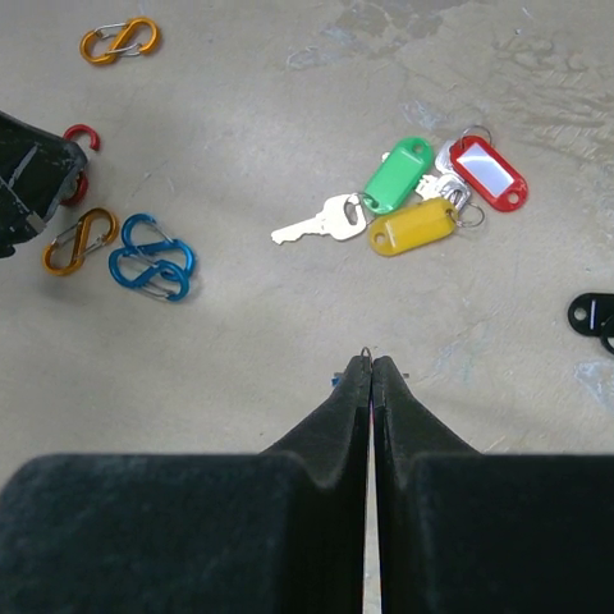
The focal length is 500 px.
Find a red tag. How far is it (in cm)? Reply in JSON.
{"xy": [493, 178], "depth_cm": 26.7}
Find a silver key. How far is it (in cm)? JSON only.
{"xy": [331, 220], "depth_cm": 27.8}
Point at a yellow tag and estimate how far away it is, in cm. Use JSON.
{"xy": [413, 227], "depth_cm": 26.8}
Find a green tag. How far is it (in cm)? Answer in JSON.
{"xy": [397, 178], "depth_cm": 27.2}
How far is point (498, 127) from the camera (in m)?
0.274
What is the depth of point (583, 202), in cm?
26.3
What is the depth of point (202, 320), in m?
0.282
